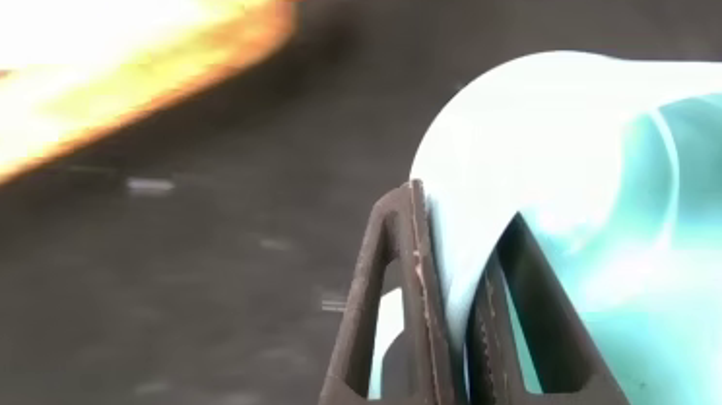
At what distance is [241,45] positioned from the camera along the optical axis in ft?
0.862

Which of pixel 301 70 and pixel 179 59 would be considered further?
pixel 301 70

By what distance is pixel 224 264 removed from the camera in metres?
0.266

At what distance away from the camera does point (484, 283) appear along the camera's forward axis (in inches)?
3.47

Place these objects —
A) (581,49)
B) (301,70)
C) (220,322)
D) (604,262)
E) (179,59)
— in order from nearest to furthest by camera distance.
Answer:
(604,262) → (179,59) → (220,322) → (301,70) → (581,49)

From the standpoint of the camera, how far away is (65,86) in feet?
0.644

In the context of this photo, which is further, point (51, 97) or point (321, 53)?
point (321, 53)

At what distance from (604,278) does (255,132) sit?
0.172 metres

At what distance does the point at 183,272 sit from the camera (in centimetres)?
26.2

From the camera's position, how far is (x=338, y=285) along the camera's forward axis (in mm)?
275

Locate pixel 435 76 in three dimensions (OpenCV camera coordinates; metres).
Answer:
(0.037, -0.061, 0.304)

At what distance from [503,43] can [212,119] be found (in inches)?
5.86

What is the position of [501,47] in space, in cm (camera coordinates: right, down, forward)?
(7.1, -7.8, 31.6)

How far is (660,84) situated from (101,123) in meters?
0.223

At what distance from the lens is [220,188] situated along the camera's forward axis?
27.1 centimetres

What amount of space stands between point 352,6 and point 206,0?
10.5 centimetres

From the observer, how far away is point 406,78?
30.0 cm

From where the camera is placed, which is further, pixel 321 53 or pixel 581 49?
pixel 581 49

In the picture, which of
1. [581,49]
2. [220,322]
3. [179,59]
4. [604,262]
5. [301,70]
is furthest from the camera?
[581,49]

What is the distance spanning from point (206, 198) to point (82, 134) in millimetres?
54

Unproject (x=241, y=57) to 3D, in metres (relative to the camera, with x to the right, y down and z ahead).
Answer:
(-0.051, -0.062, 0.273)

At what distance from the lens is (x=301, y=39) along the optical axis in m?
0.291

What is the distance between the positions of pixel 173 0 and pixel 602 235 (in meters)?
0.149
